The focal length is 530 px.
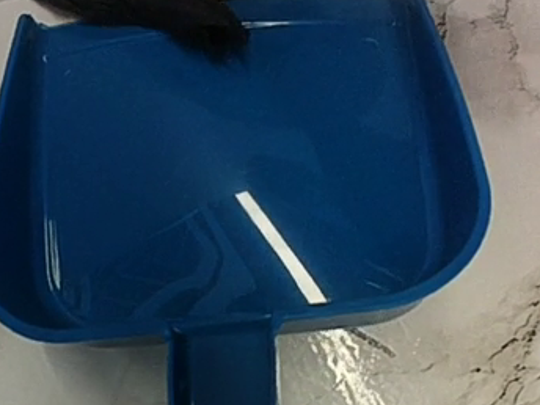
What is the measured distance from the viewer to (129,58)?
0.156m

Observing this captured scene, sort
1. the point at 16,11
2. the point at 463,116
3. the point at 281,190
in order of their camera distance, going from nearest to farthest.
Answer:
the point at 463,116
the point at 281,190
the point at 16,11

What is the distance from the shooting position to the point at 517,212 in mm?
148

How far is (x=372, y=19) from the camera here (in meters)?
0.160

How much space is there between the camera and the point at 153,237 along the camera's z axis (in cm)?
13.8

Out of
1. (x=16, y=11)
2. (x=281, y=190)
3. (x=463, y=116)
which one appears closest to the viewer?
(x=463, y=116)

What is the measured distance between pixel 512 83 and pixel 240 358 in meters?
0.126

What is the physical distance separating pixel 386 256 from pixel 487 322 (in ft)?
0.123

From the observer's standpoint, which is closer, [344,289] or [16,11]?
[344,289]

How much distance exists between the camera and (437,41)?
14.1 centimetres

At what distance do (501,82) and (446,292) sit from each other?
71 mm

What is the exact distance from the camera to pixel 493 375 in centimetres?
13.6

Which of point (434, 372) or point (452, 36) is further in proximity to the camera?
point (452, 36)

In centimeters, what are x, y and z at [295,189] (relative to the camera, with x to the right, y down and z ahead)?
(0.7, -0.4, 14.3)

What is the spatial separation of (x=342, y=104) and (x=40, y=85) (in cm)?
9.2

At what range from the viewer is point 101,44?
15.7cm

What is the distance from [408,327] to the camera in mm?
139

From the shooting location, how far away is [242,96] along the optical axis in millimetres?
152

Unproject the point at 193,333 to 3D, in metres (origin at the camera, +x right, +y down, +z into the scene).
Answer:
(-0.014, 0.024, 0.095)

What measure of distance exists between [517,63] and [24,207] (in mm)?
158

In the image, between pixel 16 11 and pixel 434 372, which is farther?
pixel 16 11

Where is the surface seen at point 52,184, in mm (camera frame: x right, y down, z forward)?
(-62, -6, 143)

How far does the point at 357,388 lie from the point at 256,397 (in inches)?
2.11
